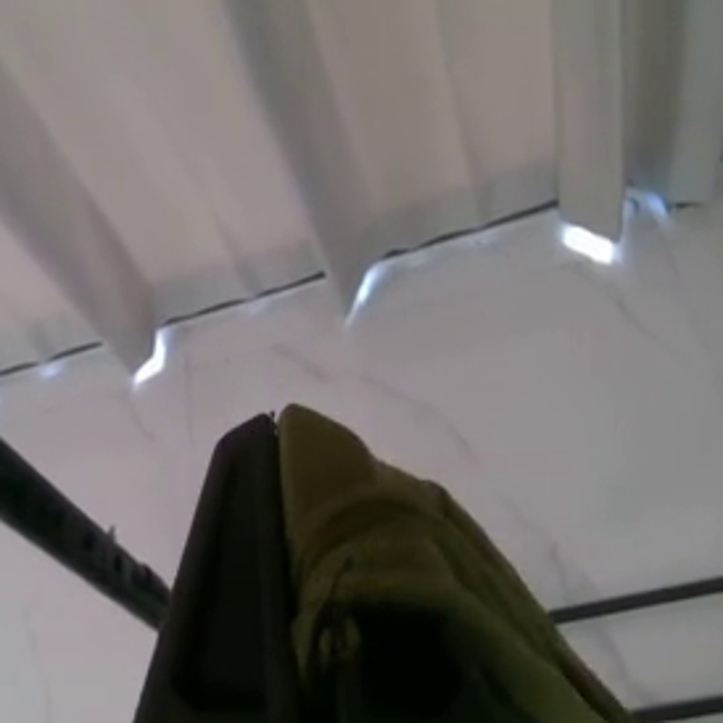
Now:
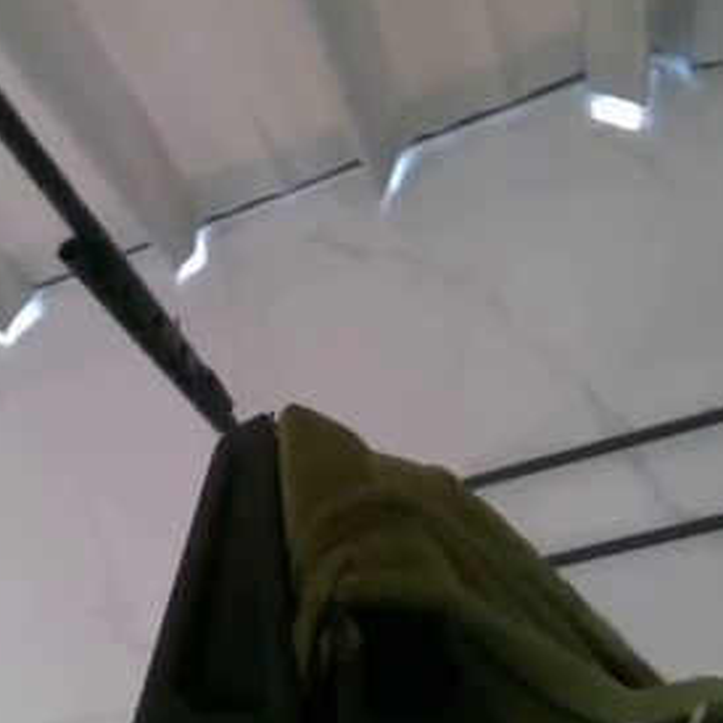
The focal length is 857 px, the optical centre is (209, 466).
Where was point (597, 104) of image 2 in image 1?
[570, 234]
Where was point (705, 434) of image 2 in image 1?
[670, 608]
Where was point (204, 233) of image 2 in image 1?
[164, 335]
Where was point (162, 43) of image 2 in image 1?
[122, 155]
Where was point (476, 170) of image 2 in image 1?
[445, 293]
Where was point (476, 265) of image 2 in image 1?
[441, 397]
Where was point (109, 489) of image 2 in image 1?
[51, 609]
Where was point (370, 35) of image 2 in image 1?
[340, 157]
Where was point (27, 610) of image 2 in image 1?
out of view
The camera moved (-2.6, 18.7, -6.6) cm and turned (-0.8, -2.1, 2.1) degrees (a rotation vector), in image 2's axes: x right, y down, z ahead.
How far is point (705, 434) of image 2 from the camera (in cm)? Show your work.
Same point in image 1: (670, 608)
Lens distortion: small
Without the rotation = (670, 608) rotated by (0.8, 2.1, -2.1) degrees = (715, 581)
Shift in y = 581 - 434 = 147 px
Pixels from centre = 581 - 466 = 115 px
Depth = (focal length * move down - pixels from centre * move ahead) / shift = (857 * 18.7 - 115 * (-6.6)) / 147 = (16025.9 - (-759)) / 147 = 16784.9 / 147 = 114.2 cm
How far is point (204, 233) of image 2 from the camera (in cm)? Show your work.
Same point in image 1: (164, 335)
Lens distortion: small
Without the rotation = (164, 335) rotated by (0.8, 2.1, -2.1) degrees = (190, 324)
Shift in y = 324 - 233 = 91 px
Pixels from centre = 324 - 466 = -142 px
Depth = (focal length * move down - pixels from centre * move ahead) / shift = (857 * 18.7 - (-142) * (-6.6)) / 91 = (16025.9 - 937.2) / 91 = 15088.7 / 91 = 165.8 cm
